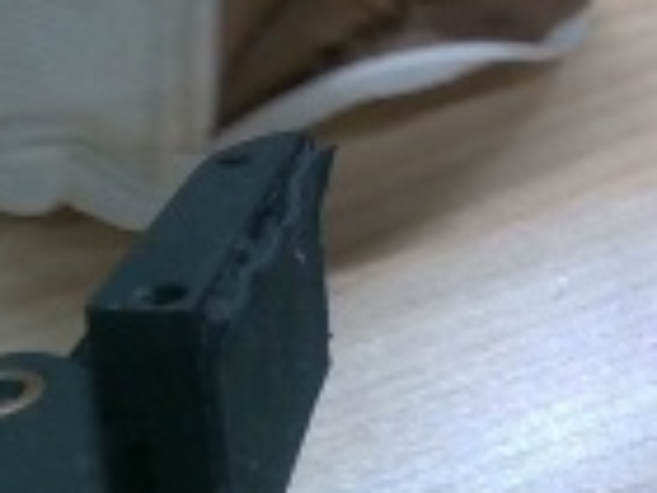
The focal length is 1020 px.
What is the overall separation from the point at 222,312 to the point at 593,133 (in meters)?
0.115

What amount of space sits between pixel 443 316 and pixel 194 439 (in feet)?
0.258

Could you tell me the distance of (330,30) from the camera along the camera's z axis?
136 mm

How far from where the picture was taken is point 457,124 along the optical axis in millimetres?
176

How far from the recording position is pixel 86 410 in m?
0.075

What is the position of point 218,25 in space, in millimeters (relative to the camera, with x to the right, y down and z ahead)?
(-12, -25, 121)

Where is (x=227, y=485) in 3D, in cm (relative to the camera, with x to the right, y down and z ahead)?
(-0.7, 1.8, 8.0)

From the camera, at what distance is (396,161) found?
17.1 cm

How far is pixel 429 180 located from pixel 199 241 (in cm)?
8.7

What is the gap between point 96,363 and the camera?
0.080 meters

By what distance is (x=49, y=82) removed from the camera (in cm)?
12.5

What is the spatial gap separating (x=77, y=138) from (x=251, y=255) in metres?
0.053

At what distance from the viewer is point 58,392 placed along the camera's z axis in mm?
77

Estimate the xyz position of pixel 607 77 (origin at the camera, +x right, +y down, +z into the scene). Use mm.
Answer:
(53, -32, 186)

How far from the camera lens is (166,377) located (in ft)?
0.257

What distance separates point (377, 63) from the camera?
139 millimetres

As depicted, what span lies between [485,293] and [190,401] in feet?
0.279
